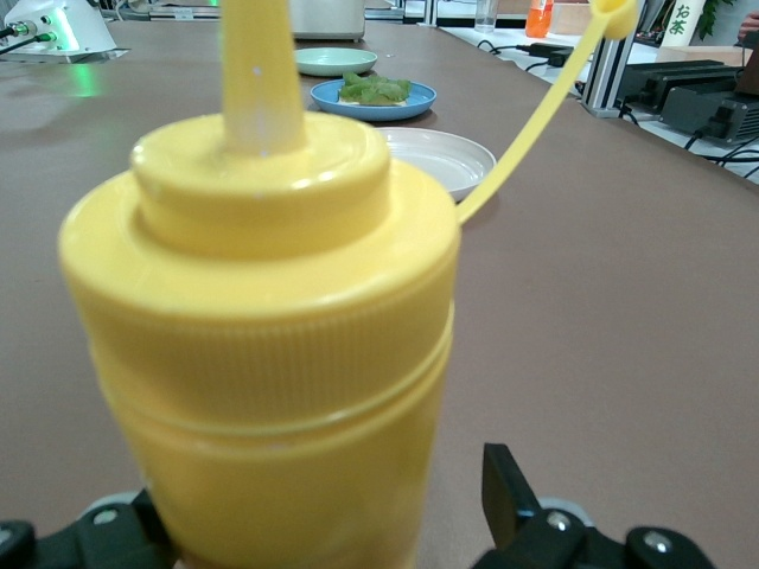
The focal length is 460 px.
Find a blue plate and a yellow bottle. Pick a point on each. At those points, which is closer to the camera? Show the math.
Blue plate: pixel (325, 95), depth ≈ 72.7 cm
Yellow bottle: pixel (259, 275), depth ≈ 6.3 cm
Depths: 6.3 < 72.7
Closer to the camera: yellow bottle
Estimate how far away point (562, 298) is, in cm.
32.4
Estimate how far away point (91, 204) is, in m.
0.071
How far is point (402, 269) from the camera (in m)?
0.067
